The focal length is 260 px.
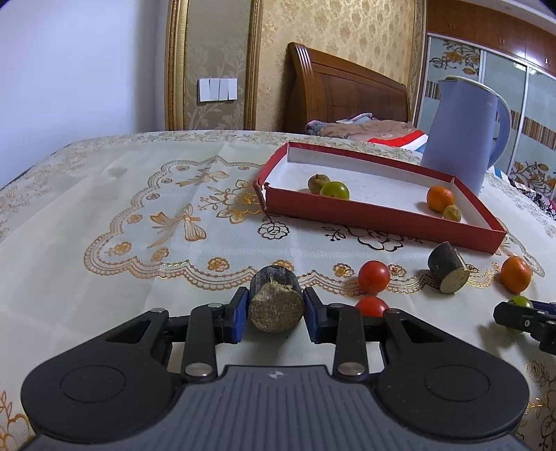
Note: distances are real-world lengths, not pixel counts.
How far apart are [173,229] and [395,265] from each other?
0.221 m

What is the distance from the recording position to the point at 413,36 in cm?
198.2

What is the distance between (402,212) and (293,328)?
171 millimetres

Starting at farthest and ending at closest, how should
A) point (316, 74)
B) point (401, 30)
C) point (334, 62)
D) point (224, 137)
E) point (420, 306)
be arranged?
point (401, 30)
point (334, 62)
point (316, 74)
point (224, 137)
point (420, 306)

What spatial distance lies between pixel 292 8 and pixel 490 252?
1.360 metres

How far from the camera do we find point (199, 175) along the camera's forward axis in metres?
0.369

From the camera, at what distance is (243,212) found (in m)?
0.286

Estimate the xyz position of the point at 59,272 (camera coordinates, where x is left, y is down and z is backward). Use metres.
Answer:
(0.200, 0.038, -0.176)

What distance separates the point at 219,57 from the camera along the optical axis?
2.665ft

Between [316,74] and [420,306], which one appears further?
[316,74]

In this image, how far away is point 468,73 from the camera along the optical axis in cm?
226.4

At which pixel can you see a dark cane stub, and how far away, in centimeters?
(276, 304), 13.7 centimeters

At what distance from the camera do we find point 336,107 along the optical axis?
1.356 metres

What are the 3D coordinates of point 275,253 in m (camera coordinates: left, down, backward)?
(0.000, 0.020, -0.233)

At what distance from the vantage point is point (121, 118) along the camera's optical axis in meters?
0.744

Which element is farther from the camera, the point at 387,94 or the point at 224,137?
the point at 387,94

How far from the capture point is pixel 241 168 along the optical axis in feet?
1.310

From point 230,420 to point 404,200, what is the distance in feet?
1.237
